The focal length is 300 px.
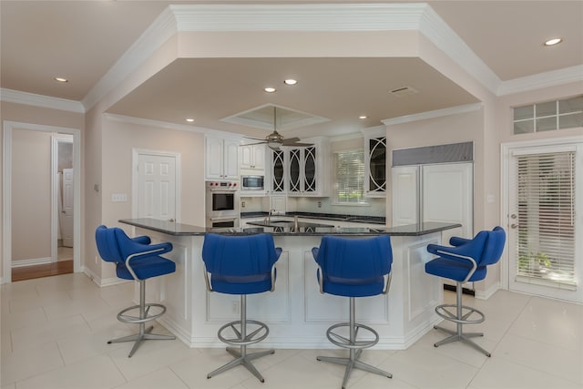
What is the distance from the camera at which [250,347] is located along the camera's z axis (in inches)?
102

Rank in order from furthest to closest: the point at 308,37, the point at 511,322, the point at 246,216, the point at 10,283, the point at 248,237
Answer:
the point at 246,216 > the point at 10,283 > the point at 511,322 > the point at 308,37 > the point at 248,237

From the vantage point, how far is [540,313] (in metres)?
3.29

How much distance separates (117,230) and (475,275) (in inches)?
118

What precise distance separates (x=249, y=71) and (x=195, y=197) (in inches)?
120

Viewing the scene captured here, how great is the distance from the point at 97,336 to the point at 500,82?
5466mm

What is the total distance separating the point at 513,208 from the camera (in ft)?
13.2

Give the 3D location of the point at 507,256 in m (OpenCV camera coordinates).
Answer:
(2.94, 0.84, 4.09)

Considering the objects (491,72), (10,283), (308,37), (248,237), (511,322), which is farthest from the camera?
(10,283)

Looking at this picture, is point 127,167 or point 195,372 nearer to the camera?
point 195,372

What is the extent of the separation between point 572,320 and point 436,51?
10.1ft

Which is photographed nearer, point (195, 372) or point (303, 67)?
point (195, 372)

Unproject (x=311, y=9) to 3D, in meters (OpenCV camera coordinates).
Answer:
(0.16, -1.47, 2.38)

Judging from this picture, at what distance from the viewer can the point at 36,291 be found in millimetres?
4039

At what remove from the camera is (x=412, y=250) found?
2.73 meters

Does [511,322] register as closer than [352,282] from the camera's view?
No

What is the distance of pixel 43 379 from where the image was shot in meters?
2.16

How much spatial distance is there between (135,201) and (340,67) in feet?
11.8

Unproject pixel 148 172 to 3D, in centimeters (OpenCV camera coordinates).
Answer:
(-224, -34, 472)

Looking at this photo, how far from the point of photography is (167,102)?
3691 millimetres

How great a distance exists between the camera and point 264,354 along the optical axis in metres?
2.43

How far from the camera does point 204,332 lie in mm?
2623

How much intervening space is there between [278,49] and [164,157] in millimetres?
3183
